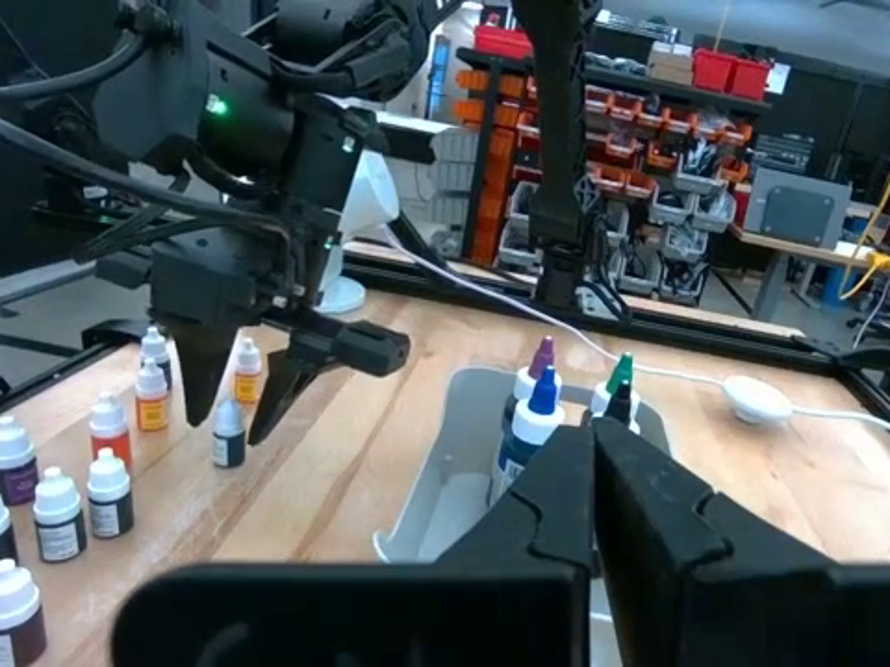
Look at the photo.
<question>If you sort the blue-capped bottle located at (538, 417) and the white-capped bottle located at (60, 534) by x ascending, which is at index 0, the blue-capped bottle located at (538, 417) or the white-capped bottle located at (60, 534)?</question>
<answer>The white-capped bottle.</answer>
<question>If I poke the right side of the white-capped bottle located at (60, 534), as seen in the image, does it move closer to the blue-capped bottle located at (538, 417)?</question>
<answer>No.</answer>
<question>Rotate this image 180 degrees: would the white-capped bottle located at (60, 534) then appear lower than the blue-capped bottle located at (538, 417)?</question>
<answer>No.</answer>
